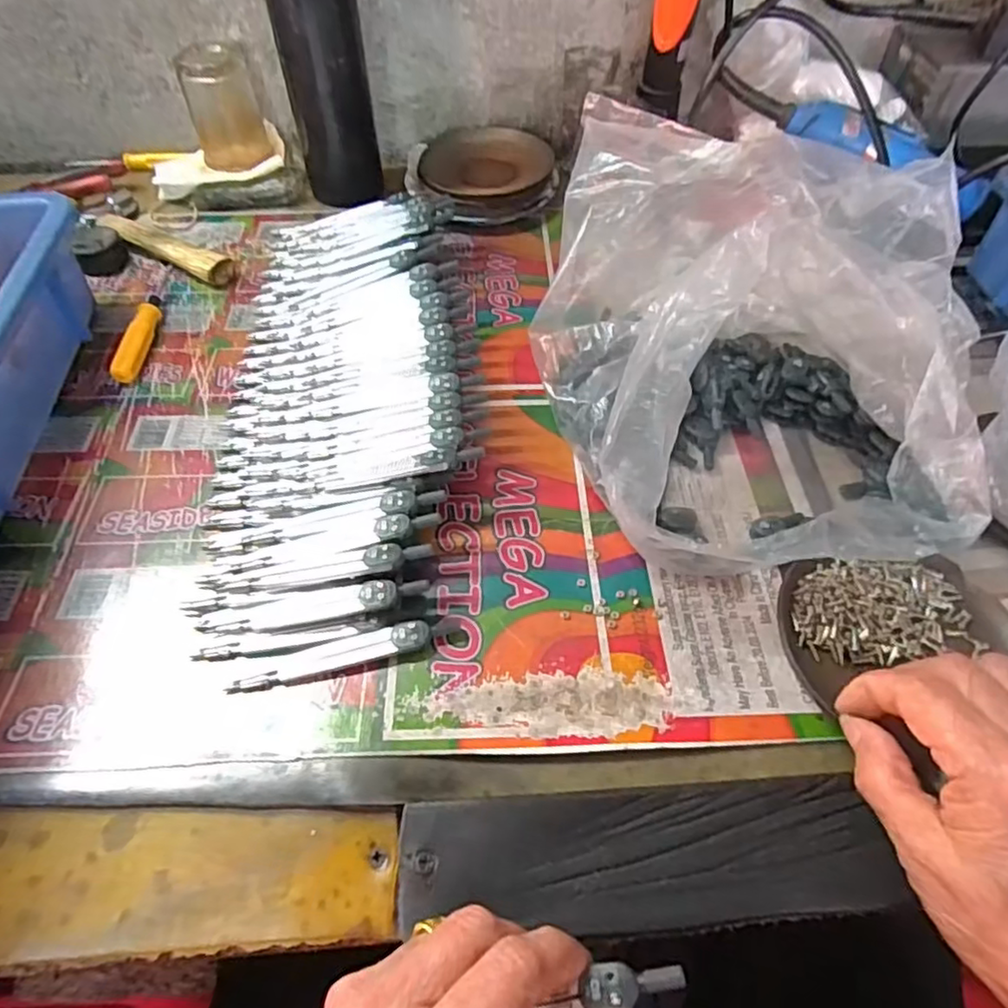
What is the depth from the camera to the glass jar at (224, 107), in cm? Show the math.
Opposite edges: (203, 43), (243, 171)
Physical span across the line of sight ≈ 11.4 cm
Span in the image = sqrt((243 - 203)^2 + (171 - 43)^2) = 134 px
Focal length ≈ 630 px
Distance from the camera = focal length * physical span / span in the image = 630 * 11.4 / 134 = 53.6 cm
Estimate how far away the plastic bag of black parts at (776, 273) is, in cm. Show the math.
Opposite edges: (753, 135), (753, 570)
Physical span across the line of sight ≈ 25.4 cm
Span in the image = 570 - 135 = 435 px
Distance from the camera = focal length * physical span / span in the image = 630 * 25.4 / 435 = 36.8 cm
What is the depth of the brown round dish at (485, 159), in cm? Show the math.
Opposite edges: (417, 163), (554, 163)
Physical span across the line of sight ≈ 11.8 cm
Span in the image = 554 - 417 = 137 px
Distance from the camera = focal length * physical span / span in the image = 630 * 11.8 / 137 = 54.3 cm
